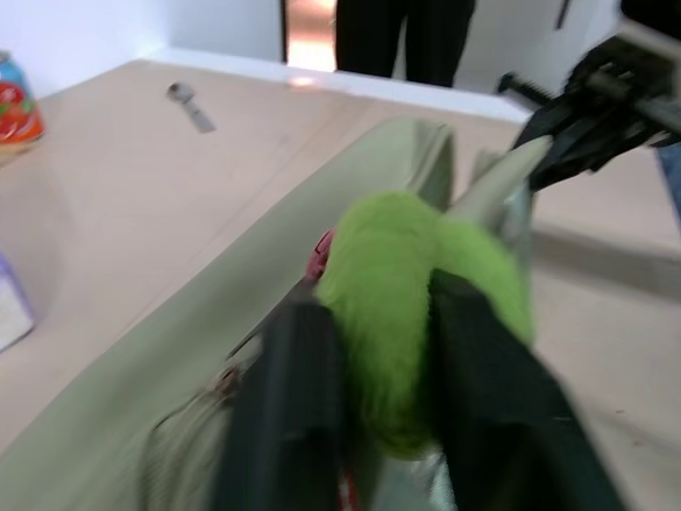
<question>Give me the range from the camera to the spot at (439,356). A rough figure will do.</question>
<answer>roughly 7 cm</answer>
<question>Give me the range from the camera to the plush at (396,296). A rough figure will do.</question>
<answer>roughly 8 cm</answer>
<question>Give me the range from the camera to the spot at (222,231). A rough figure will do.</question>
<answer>roughly 38 cm</answer>
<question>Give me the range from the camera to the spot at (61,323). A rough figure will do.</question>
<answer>roughly 30 cm</answer>
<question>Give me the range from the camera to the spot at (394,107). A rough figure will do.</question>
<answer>roughly 62 cm</answer>
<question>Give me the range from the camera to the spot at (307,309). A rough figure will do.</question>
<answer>roughly 7 cm</answer>
